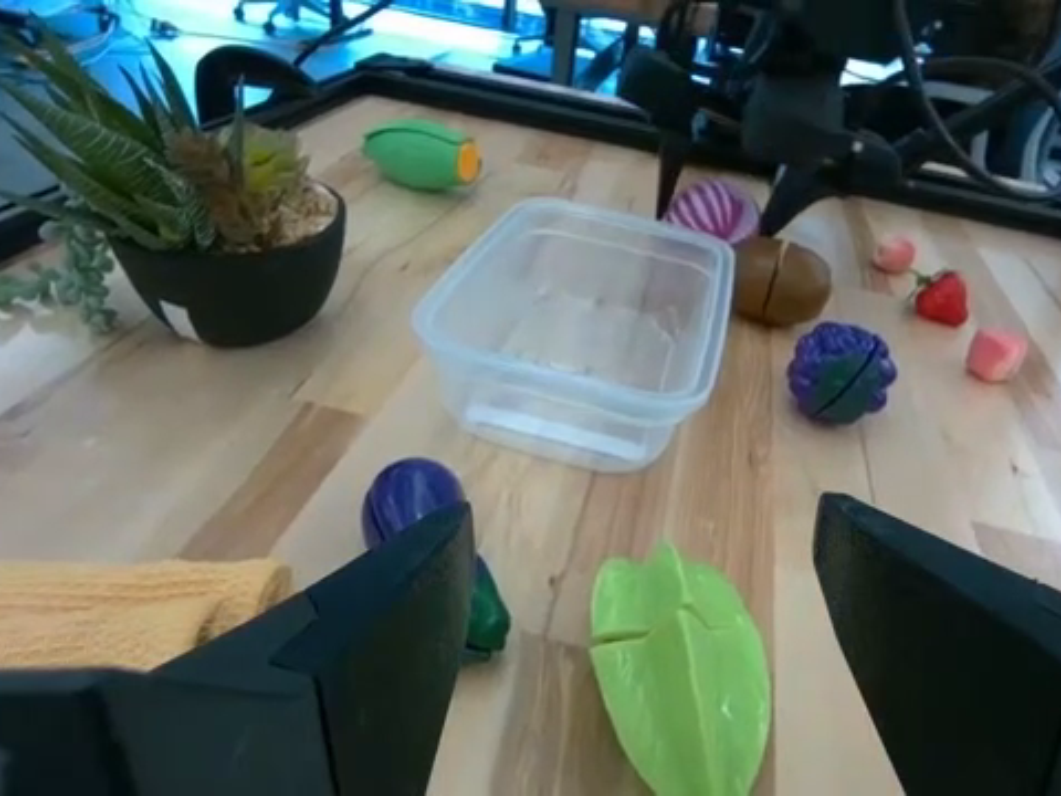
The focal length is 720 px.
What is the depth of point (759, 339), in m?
0.419
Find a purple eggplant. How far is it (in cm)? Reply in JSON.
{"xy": [414, 489], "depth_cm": 23.8}
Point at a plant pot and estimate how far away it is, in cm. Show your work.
Position in the image: (230, 299)
Edges: (146, 302), (341, 253)
Apparent size = sqrt((341 - 146)^2 + (302 - 253)^2) = 201 px
Real size: about 8.6 cm
Depth = focal length * real size / apparent size = 720 * 8.6 / 201 = 30.8 cm
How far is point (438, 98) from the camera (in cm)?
70.4
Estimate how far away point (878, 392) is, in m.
0.338
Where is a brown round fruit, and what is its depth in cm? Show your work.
Position in the image: (781, 268)
Edges: (782, 242), (782, 326)
Apparent size = 326 - 242 = 84 px
Real size: about 4.8 cm
Depth = focal length * real size / apparent size = 720 * 4.8 / 84 = 41.1 cm
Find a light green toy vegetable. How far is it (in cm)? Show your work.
Position in the image: (679, 648)
Edges: (603, 700), (764, 651)
Apparent size = sqrt((764 - 603)^2 + (700 - 651)^2) = 168 px
Real size: about 4.7 cm
Depth = focal length * real size / apparent size = 720 * 4.7 / 168 = 20.1 cm
